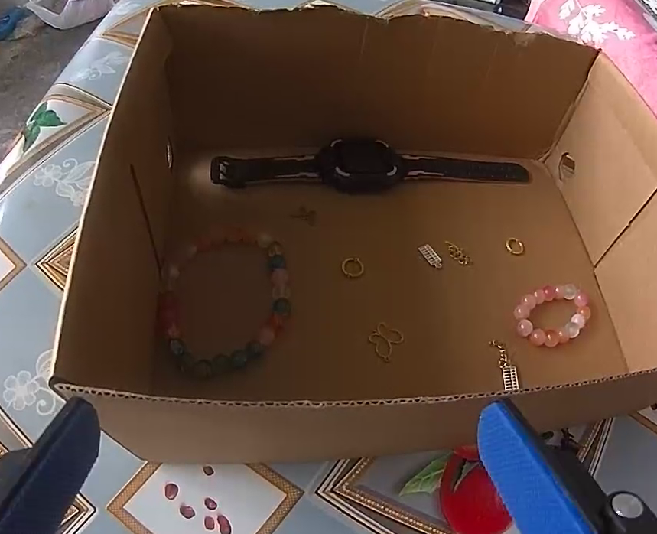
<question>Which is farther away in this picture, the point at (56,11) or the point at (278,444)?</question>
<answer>the point at (56,11)</answer>
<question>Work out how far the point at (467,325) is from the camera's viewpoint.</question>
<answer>approximately 0.262 m</answer>
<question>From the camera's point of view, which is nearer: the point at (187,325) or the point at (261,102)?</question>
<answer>the point at (187,325)</answer>
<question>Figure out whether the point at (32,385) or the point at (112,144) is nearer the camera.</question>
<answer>the point at (112,144)</answer>
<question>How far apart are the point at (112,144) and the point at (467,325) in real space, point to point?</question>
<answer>approximately 0.207 m</answer>
